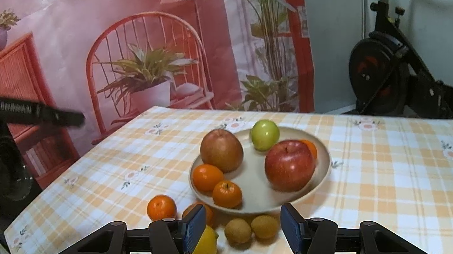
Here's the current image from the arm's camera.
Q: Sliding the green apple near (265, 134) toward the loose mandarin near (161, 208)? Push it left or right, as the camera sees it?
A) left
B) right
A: A) left
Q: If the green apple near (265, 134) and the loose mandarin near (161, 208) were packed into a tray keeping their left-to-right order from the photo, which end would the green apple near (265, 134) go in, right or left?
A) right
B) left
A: A) right
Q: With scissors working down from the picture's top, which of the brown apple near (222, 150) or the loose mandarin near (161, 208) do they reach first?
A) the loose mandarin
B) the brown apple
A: B) the brown apple
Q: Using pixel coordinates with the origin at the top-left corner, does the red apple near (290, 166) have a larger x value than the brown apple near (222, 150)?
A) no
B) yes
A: B) yes
